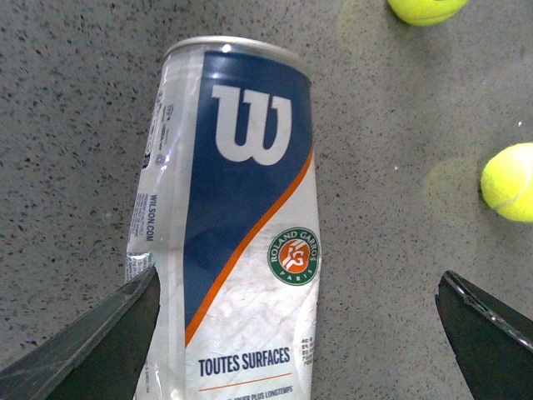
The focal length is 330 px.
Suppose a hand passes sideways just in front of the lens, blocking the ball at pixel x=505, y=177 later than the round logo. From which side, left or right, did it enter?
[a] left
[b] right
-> a
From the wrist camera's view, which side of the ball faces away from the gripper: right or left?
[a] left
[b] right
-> b
